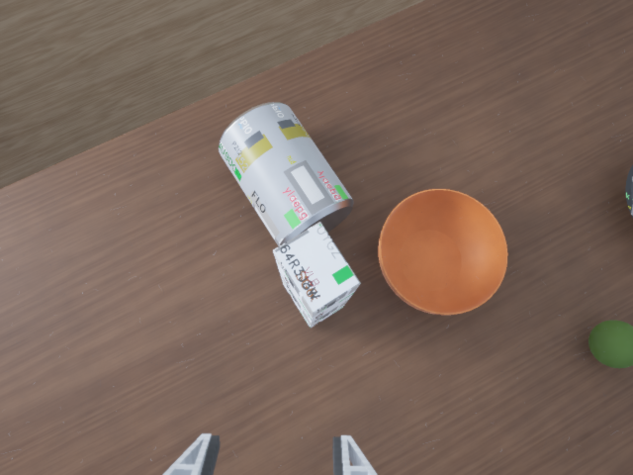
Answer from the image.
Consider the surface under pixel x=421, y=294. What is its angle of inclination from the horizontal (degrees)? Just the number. 37
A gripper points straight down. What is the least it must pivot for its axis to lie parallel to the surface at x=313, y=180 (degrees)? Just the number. 72
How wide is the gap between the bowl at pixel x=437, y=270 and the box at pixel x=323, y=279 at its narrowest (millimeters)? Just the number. 38
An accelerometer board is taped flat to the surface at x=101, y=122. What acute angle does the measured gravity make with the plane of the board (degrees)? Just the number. 0
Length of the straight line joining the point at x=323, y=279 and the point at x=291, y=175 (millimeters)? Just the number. 119
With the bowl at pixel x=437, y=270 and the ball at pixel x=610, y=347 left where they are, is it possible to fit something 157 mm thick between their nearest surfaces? No.
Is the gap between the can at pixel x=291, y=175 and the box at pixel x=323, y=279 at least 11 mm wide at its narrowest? Yes.
